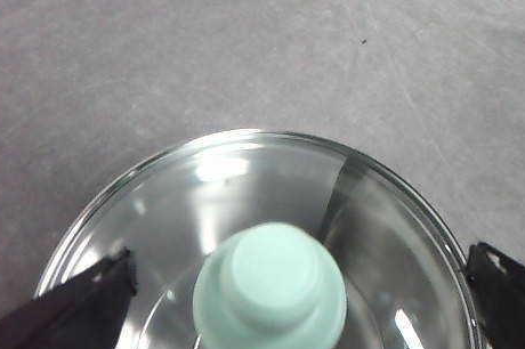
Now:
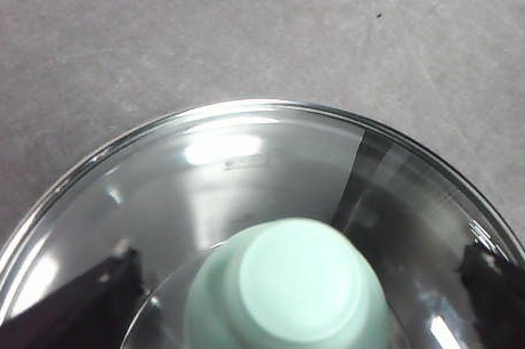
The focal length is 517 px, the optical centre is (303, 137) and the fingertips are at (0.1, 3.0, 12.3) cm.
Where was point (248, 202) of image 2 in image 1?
[245, 213]
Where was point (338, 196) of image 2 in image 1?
[323, 208]
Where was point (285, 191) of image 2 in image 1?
[277, 203]
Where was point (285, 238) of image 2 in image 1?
[265, 237]
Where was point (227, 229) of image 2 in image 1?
[227, 235]
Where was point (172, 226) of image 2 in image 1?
[183, 233]
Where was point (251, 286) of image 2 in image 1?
[240, 272]
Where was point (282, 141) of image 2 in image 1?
[273, 164]
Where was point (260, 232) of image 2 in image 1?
[247, 232]
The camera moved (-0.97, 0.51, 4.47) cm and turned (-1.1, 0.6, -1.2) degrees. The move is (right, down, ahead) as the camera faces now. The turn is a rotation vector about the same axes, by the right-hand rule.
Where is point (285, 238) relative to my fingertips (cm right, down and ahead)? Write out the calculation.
Same point in image 1: (265, 237)
Lens distortion: small
Corrected for the turn = (265, 237) rotated by (1.1, -0.6, 1.2) degrees = (258, 226)
Shift in x = 258 - 285 = -27 px
Pixels from centre = 258 - 303 = -45 px
Depth = (focal length * move right - pixels from centre * move ahead) / shift = (517 * (-0.97) - (-45) * 4.47) / (-27) = (-501.49 - (-201.15)) / (-27) = -300.34 / (-27) = 11.1 cm
Right of the camera = (x - centre x) * depth / focal length = (285 - 303) * 11.1 / 517 = -0.4 cm
Down from the camera = (y - centre y) * depth / focal length = (238 - 137) * 11.1 / 517 = 2.2 cm
Offset = (right, down, depth) - fingertips = (-0.4, 2.2, 11.1) - (0.1, 3.0, 12.3) = (-0.5, -0.8, -1.2) cm
If I closed now, would that point be between the fingertips? maybe
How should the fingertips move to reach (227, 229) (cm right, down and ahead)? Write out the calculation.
Same point in image 1: (227, 235)
Lens distortion: small
Corrected for the turn = (227, 235) rotated by (1.1, -0.6, 1.2) degrees = (220, 223)
Shift in x = 220 - 227 = -7 px, too small to triangulate
Depth by eye ≈ 17.9 cm
Right of the camera = (x - centre x) * depth / focal length = (227 - 303) * 17.9 / 517 = -2.6 cm
Down from the camera = (y - centre y) * depth / focal length = (229 - 137) * 17.9 / 517 = 3.2 cm
Offset = (right, down, depth) - fingertips = (-2.6, 3.2, 17.9) - (0.1, 3.0, 12.3) = (-2.7, 0.2, 5.6) cm
If I closed now, would that point be between the fingertips? no
